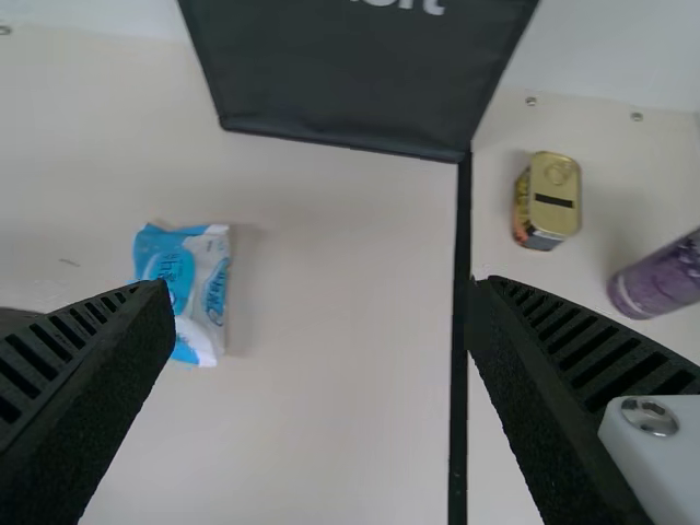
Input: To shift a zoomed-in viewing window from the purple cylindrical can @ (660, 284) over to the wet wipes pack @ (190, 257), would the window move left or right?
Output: Left.
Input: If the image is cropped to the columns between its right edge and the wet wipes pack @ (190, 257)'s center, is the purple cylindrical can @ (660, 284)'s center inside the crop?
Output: Yes.
